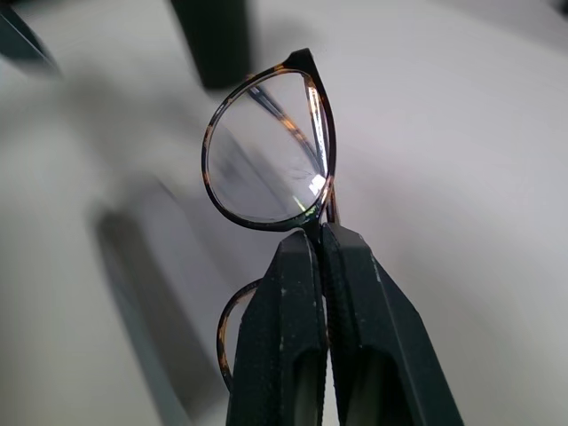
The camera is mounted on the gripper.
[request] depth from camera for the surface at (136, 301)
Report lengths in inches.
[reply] 8.5 in
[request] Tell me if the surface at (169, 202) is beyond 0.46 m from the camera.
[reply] No
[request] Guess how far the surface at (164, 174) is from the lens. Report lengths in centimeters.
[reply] 27.4 cm
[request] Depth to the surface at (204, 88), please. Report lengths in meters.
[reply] 0.335 m
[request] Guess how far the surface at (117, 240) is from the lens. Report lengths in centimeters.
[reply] 24.3 cm
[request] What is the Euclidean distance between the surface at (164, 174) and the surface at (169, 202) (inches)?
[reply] 1.2 in
